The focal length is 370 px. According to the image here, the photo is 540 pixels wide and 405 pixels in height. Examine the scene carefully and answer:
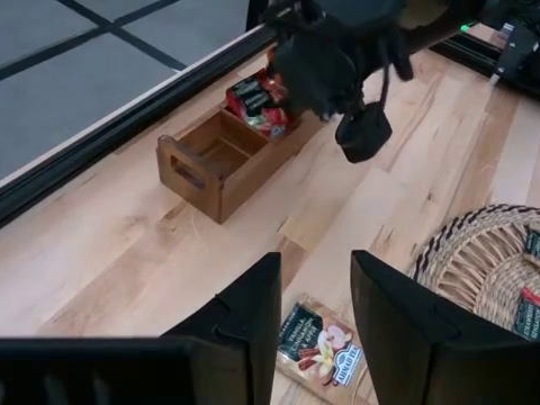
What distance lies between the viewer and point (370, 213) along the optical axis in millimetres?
365

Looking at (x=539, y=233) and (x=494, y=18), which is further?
(x=539, y=233)

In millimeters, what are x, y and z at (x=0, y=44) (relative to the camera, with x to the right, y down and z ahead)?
(-1252, -736, 1744)

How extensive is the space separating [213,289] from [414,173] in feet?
0.85

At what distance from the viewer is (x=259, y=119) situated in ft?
1.22

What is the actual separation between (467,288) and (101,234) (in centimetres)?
32.5

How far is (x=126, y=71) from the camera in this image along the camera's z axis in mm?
1756

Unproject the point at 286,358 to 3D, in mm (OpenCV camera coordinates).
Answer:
(12, 114, 266)

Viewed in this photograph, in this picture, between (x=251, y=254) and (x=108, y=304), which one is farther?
(x=251, y=254)

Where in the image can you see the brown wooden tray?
(218, 161)

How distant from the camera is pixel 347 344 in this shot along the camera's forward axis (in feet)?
0.91

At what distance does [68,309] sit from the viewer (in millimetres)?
272

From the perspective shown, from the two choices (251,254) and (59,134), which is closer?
(251,254)

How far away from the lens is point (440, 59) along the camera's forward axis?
57.9cm

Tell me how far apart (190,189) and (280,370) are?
16.7 cm

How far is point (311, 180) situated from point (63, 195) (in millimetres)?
233

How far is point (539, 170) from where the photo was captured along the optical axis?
44.5 centimetres

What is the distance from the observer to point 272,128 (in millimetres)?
373
